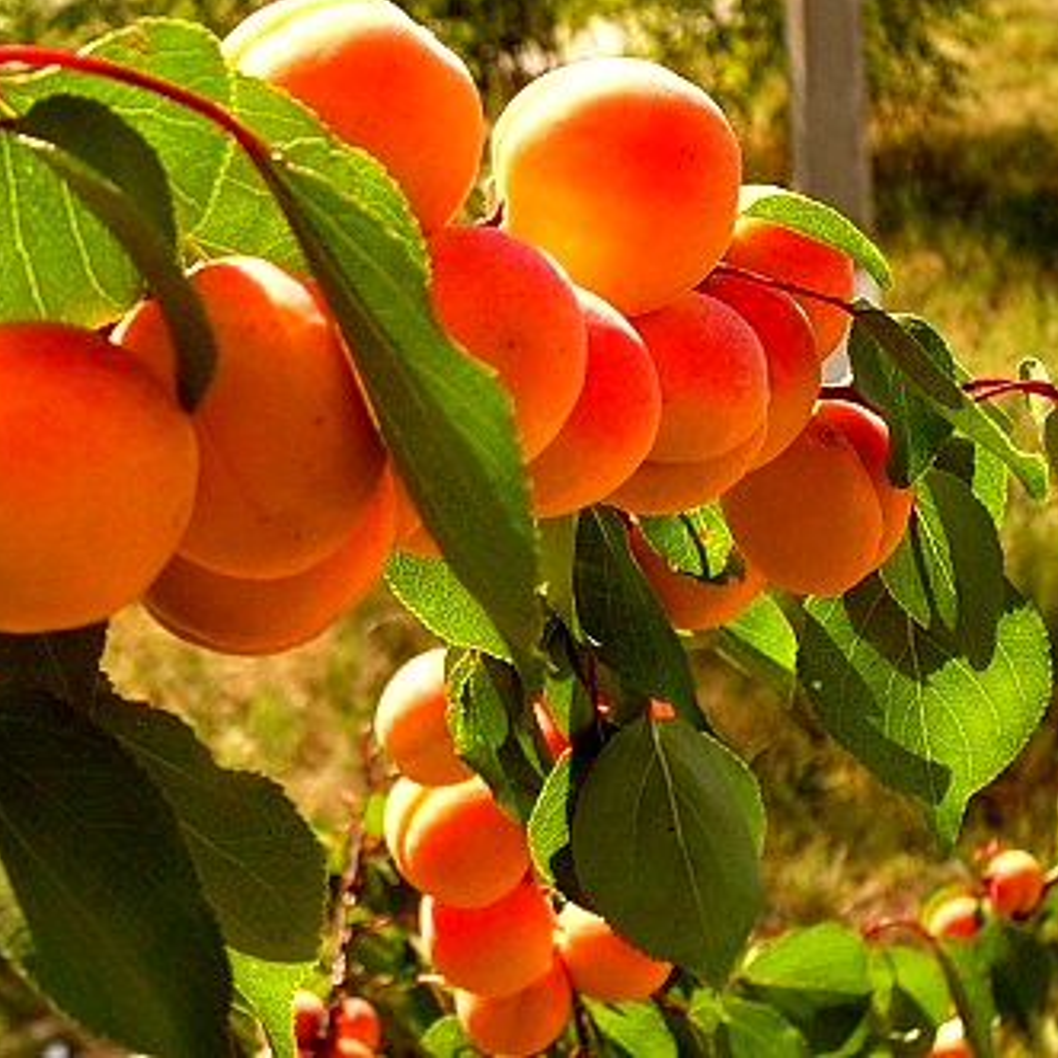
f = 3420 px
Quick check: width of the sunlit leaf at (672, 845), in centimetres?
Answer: Just about 3.6 centimetres.
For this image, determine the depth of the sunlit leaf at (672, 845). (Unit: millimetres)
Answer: Approximately 636 millimetres.
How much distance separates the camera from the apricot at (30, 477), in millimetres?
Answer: Depth: 434 millimetres.
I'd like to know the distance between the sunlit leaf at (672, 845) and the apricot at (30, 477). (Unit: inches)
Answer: Estimated: 9.4 inches.
